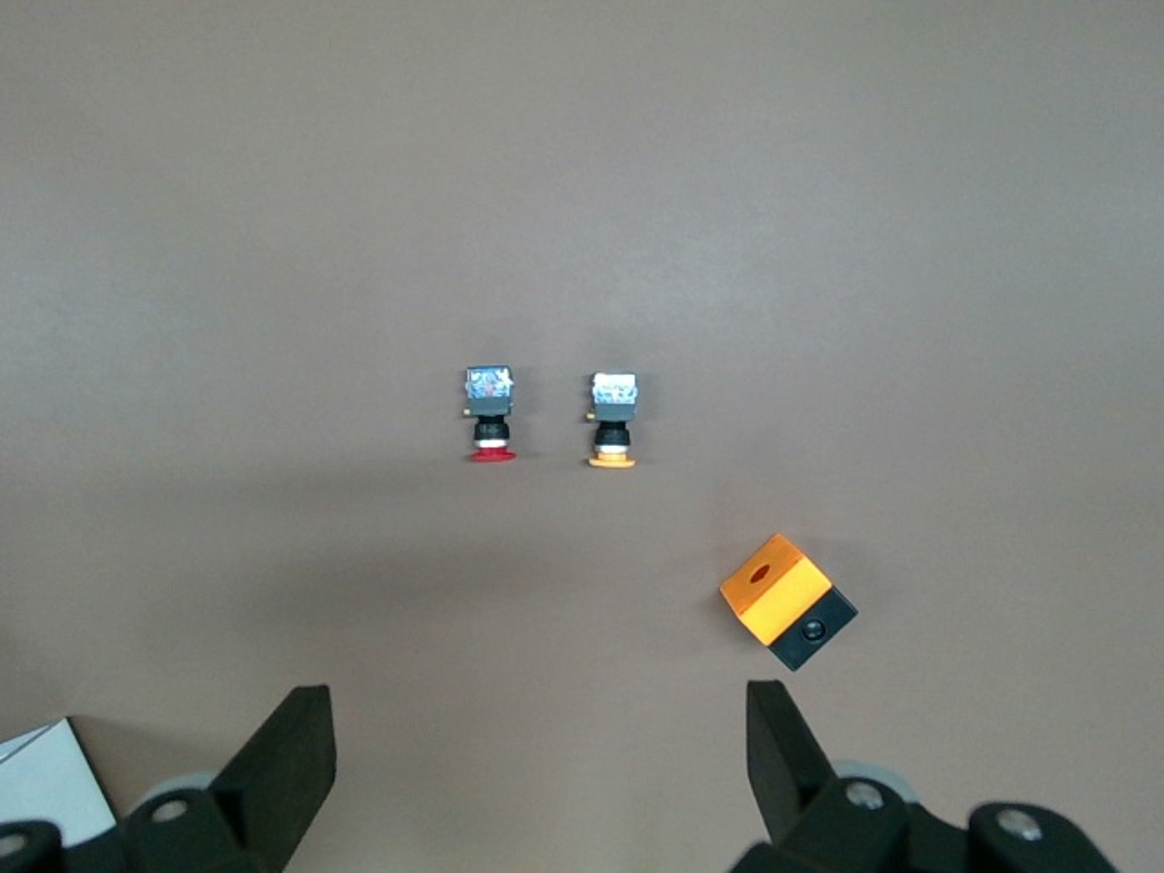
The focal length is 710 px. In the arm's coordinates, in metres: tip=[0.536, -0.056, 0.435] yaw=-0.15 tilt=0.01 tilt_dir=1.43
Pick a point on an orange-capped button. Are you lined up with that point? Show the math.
Orange-capped button: at (612, 419)
Where the gripper would land: (569, 456)
Error right in the image ≈ 0.036 m
Error up in the image ≈ 0.034 m
Image right, in the arm's axes = (cos(yaw), sin(yaw)) = (cos(-0.15), sin(-0.15)) = (0.989, -0.149)
Image up, in the arm's axes = (-sin(yaw), cos(yaw)) = (0.149, 0.989)
Move = error right × image right + error up × image up = 0.036 × (0.989, -0.149) + 0.034 × (0.149, 0.989) = (0.041, 0.028) m
Goal = tip + move = (0.536, -0.056) + (0.041, 0.028) = (0.577, -0.028) m
Length of the move = √(0.041² + 0.028²) = 0.050 m
Lined up (within 0.02 m)? 0.050 ≥ 0.02, so no
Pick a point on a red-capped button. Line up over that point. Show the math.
Red-capped button: at (490, 415)
Where the gripper would land: (569, 456)
Error right in the image ≈ -0.062 m
Error up in the image ≈ 0.038 m
Image right, in the arm's axes = (cos(yaw), sin(yaw)) = (cos(-0.15), sin(-0.15)) = (0.989, -0.149)
Image up, in the arm's axes = (-sin(yaw), cos(yaw)) = (0.149, 0.989)
Move = error right × image right + error up × image up = -0.062 × (0.989, -0.149) + 0.038 × (0.149, 0.989) = (-0.056, 0.047) m
Goal = tip + move = (0.536, -0.056) + (-0.056, 0.047) = (0.480, -0.009) m
Length of the move = √((-0.056)² + 0.047²) = 0.073 m
Lined up before the move (within 0.02 m)? 0.073 ≥ 0.02, so no
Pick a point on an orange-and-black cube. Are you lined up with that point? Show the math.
Orange-and-black cube: at (786, 601)
Where the gripper would land: (569, 456)
Error right in the image ≈ 0.168 m
Error up in the image ≈ -0.106 m
Image right, in the arm's axes = (cos(yaw), sin(yaw)) = (cos(-0.15), sin(-0.15)) = (0.989, -0.149)
Image up, in the arm's axes = (-sin(yaw), cos(yaw)) = (0.149, 0.989)
Move = error right × image right + error up × image up = 0.168 × (0.989, -0.149) + (-0.106) × (0.149, 0.989) = (0.150, -0.130) m
Goal = tip + move = (0.536, -0.056) + (0.150, -0.130) = (0.686, -0.186) m
Length of the move = √(0.150² + (-0.130)²) = 0.198 m
Lined up (within 0.02 m)? 0.198 ≥ 0.02, so no
